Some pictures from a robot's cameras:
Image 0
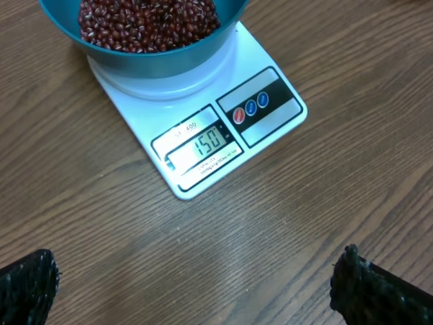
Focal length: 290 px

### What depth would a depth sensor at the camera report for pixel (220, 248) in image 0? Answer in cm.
26.3 centimeters or so.

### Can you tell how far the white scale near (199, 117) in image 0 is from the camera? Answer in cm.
Around 27.0 centimeters.

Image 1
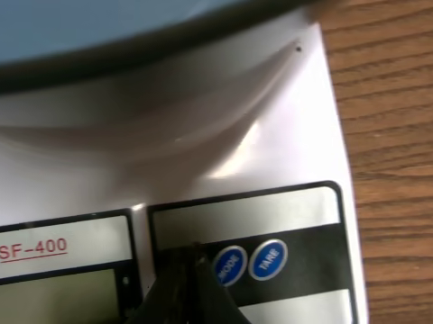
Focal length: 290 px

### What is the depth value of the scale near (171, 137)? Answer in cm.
Roughly 9.9 centimeters.

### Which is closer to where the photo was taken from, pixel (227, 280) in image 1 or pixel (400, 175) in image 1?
pixel (227, 280) in image 1

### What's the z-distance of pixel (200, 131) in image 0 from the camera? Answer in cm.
It's about 26.8 centimeters away.

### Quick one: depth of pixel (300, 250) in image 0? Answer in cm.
Approximately 26.8 centimeters.

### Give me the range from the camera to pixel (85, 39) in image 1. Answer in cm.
Maybe 10.2 centimeters.

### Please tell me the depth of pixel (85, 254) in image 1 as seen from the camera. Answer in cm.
Roughly 9.4 centimeters from the viewpoint.

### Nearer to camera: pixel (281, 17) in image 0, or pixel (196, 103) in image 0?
Pixel (196, 103) in image 0 is nearer the lens.

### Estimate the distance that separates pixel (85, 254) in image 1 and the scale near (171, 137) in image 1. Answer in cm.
I get 4.8 centimeters.

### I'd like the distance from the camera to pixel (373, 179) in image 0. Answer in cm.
29.0 centimeters from the camera.

